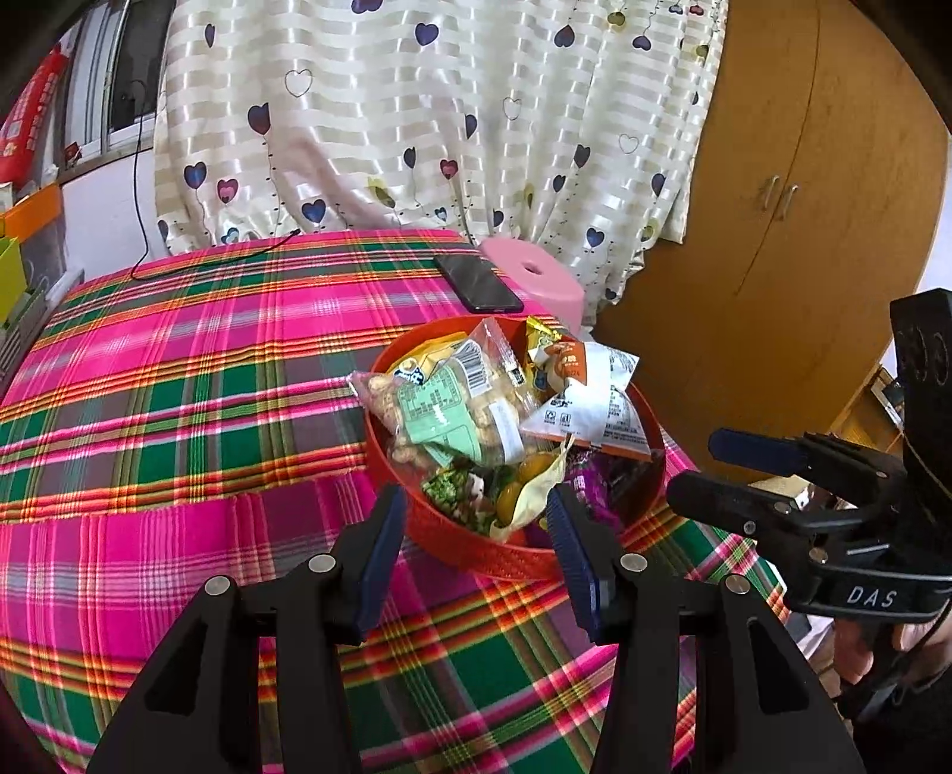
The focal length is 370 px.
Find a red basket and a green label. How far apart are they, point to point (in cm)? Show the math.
Red basket: at (457, 546), depth ≈ 18.0 cm
Green label: at (434, 409), depth ≈ 17.8 cm
Offset in the image plane ≈ 7.2 cm
Depth offset = 18.0 - 17.8 = 0.2 cm
Distance = √(offset in the image plane² + depth offset²) = √(7.2² + 0.2²) = 7.2 cm
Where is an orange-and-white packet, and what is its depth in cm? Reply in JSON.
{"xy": [589, 406], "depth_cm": 21.4}
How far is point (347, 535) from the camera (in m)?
0.090
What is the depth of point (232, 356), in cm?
29.2
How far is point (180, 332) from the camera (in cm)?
30.0
